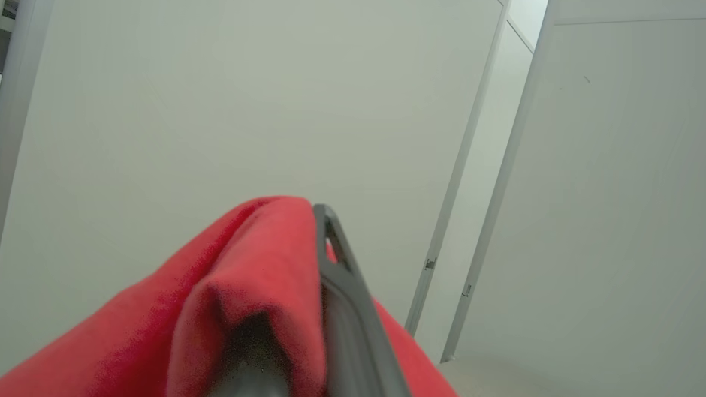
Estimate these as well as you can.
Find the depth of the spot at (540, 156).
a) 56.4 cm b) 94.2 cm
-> b
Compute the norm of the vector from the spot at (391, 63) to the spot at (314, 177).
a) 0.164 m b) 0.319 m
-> b
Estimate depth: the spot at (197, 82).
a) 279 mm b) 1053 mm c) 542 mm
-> c
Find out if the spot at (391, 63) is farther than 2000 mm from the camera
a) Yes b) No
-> b
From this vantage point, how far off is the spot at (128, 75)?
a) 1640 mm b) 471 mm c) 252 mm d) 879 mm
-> b
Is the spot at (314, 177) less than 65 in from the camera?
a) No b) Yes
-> b
